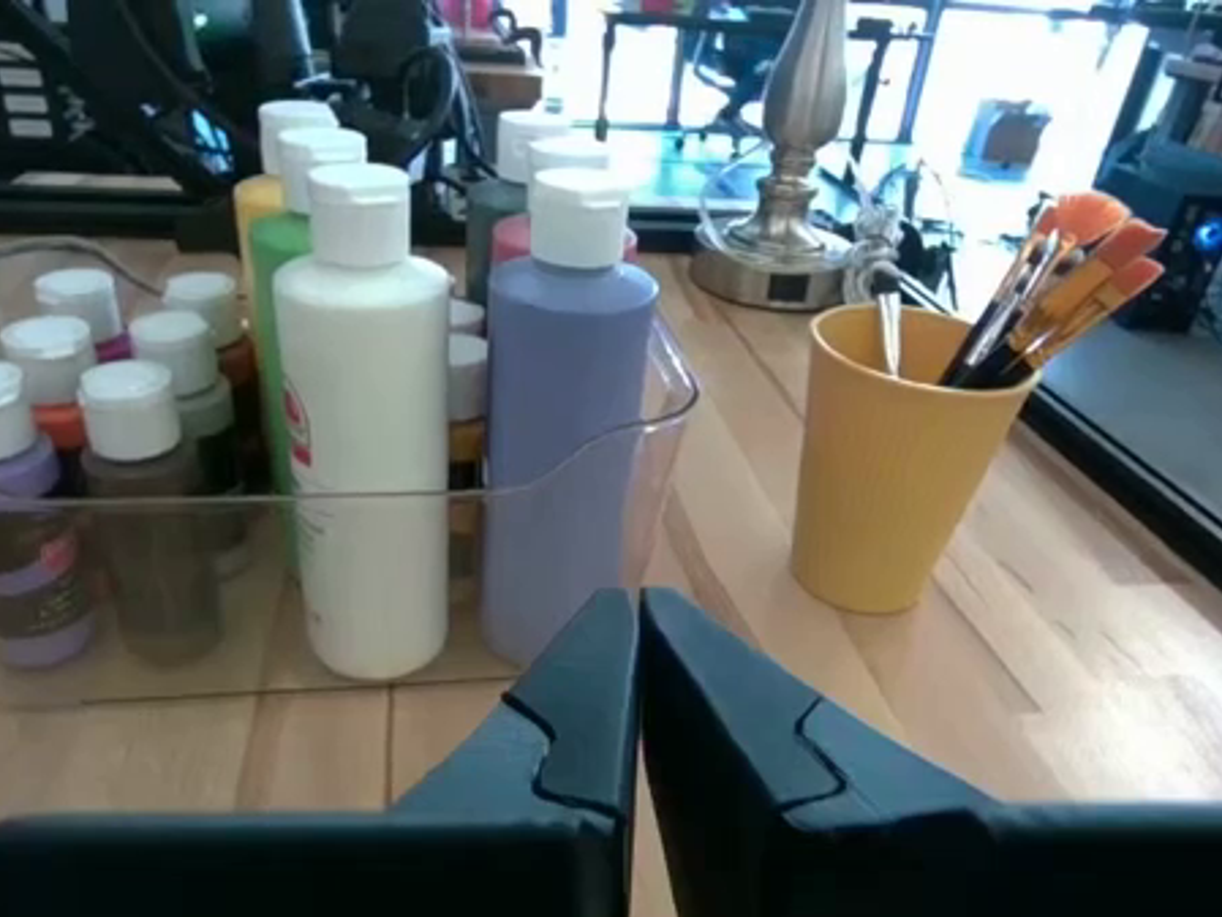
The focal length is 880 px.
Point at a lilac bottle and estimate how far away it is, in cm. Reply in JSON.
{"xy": [570, 297], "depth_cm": 24.3}
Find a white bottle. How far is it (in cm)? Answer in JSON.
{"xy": [360, 295], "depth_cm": 22.9}
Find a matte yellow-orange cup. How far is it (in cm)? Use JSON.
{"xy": [904, 436], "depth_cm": 30.2}
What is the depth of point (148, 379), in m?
0.26
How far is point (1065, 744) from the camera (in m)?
0.30
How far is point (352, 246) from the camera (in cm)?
22.8
